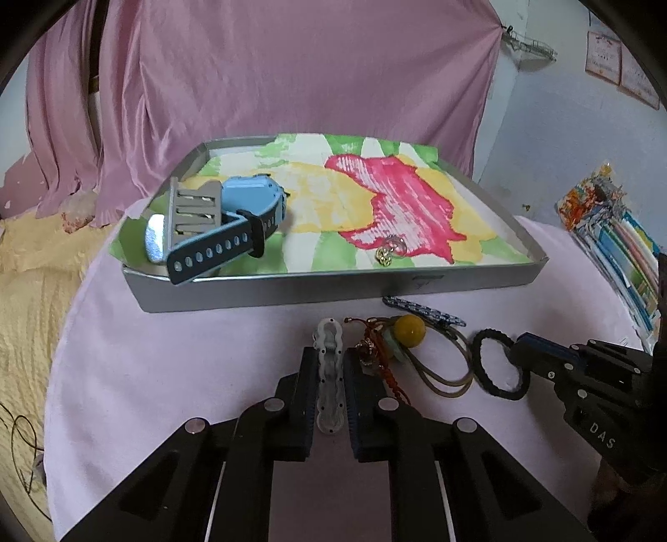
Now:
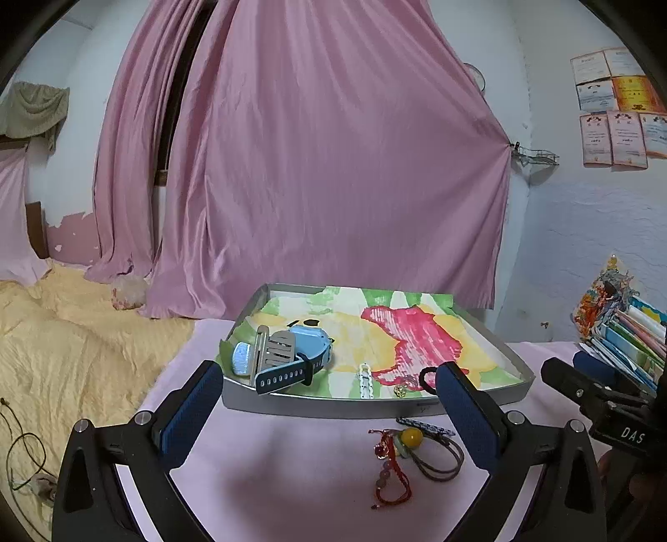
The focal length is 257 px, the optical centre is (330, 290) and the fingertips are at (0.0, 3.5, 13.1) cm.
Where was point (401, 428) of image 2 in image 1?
[392, 315]
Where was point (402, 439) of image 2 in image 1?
[396, 334]
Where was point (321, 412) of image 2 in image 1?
[275, 295]
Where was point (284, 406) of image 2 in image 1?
[221, 295]
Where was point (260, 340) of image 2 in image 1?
[170, 198]
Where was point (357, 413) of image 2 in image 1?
[326, 294]
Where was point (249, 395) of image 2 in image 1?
[166, 288]
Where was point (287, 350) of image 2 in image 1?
[209, 205]
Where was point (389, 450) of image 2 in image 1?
[378, 352]
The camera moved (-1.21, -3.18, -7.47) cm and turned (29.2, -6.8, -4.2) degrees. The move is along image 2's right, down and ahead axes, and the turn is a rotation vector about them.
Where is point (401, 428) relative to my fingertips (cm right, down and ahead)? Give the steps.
Match in image 1: (392, 315)
Lens distortion: too large to triangulate
Depth by eye ≈ 20.1 cm
Right of the camera ≈ 6.4 cm
Down from the camera ≈ 12.4 cm
Offset = (right, down, depth) - fingertips = (6.4, 12.4, 20.1) - (0.0, 3.5, 13.1) = (6.4, 8.9, 7.0) cm
Between the fingers? no
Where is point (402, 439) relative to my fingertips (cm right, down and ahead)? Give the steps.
Match in image 1: (396, 334)
Lens distortion: too large to triangulate
Depth by eye ≈ 17.4 cm
Right of the camera ≈ 5.8 cm
Down from the camera ≈ 11.8 cm
Offset = (right, down, depth) - fingertips = (5.8, 11.8, 17.4) - (0.0, 3.5, 13.1) = (5.8, 8.3, 4.3) cm
Between the fingers? no
